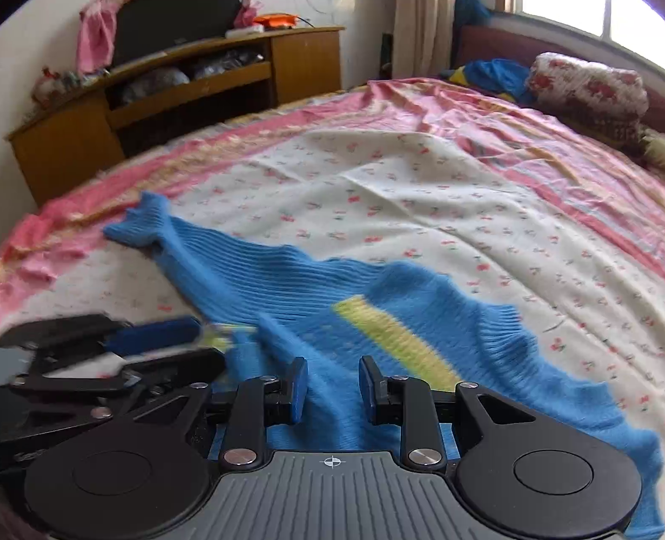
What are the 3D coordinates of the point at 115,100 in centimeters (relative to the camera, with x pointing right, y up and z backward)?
(-73.5, 59.0, -76.7)

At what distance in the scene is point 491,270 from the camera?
0.272 metres

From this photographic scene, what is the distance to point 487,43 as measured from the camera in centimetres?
139.6

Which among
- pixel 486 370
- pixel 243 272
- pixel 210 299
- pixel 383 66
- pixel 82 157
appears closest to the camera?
pixel 486 370

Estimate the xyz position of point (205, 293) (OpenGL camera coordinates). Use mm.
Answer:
(-100, -18, -234)

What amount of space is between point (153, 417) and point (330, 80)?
4.747ft

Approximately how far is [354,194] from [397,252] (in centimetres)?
9.8

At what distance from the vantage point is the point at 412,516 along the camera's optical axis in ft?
0.123

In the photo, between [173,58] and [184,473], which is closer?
[184,473]

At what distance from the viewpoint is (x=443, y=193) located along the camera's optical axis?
360mm

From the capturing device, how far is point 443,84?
0.923m

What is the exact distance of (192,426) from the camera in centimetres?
6.4

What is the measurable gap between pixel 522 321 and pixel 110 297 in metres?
0.397

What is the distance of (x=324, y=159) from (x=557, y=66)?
4.441 ft

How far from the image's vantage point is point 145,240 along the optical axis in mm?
306

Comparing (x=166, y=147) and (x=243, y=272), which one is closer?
(x=243, y=272)

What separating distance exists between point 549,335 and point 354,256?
19.1 centimetres

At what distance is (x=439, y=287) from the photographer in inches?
9.29

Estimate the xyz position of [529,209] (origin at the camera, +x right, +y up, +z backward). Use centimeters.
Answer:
(25.4, 8.2, -34.5)

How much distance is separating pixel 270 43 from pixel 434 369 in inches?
49.04

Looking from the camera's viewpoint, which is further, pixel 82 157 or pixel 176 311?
pixel 82 157

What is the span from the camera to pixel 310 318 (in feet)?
0.731

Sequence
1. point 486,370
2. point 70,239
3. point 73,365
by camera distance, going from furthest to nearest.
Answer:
point 70,239 → point 486,370 → point 73,365
